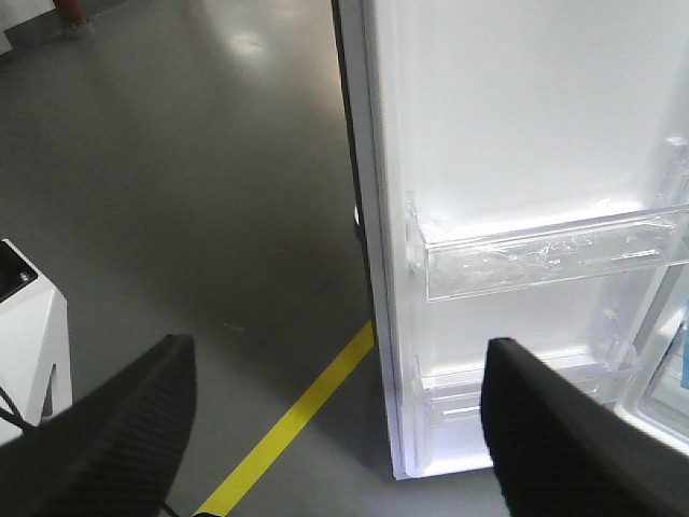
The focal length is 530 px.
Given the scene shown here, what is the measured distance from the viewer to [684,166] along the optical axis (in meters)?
0.521

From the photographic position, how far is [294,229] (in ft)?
5.559

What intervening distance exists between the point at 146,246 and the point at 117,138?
76.5 centimetres

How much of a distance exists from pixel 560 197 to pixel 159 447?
1.765 feet

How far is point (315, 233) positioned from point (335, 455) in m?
0.706

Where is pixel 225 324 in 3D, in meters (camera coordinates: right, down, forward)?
(-0.317, 0.228, 1.464)

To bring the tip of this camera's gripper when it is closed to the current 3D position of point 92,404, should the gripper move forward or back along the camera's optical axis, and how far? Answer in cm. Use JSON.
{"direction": "back", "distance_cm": 3.2}

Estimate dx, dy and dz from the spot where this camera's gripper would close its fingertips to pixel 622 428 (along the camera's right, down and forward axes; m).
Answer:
(0.042, -0.002, -0.039)

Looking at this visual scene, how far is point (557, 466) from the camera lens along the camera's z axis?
0.086 m

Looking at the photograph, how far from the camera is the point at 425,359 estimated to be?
749 millimetres

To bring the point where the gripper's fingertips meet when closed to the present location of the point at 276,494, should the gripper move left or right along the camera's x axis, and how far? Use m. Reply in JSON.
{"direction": "left", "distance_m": 0.136}

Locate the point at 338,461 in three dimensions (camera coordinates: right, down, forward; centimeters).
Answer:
(-0.5, 47.2, 115.0)

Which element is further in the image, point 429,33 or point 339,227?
point 339,227

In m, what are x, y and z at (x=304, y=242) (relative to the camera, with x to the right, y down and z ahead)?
(-0.114, 0.004, 1.643)

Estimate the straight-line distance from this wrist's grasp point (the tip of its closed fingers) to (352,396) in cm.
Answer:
117.4

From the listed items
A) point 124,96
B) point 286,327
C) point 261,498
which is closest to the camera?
point 261,498

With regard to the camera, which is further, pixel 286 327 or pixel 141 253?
pixel 141 253

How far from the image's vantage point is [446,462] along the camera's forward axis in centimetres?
98.0

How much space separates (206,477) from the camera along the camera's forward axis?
1.175 metres

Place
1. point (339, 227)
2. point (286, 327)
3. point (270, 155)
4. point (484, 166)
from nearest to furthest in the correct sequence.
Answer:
1. point (484, 166)
2. point (286, 327)
3. point (339, 227)
4. point (270, 155)

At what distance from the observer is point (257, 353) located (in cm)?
138.2

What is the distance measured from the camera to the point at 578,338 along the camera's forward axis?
2.454 feet

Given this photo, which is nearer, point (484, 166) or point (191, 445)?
point (484, 166)

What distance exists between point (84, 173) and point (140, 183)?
287 mm

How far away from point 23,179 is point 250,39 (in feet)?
4.260

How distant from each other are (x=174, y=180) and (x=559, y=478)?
2.045 m

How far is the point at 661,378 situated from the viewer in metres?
0.801
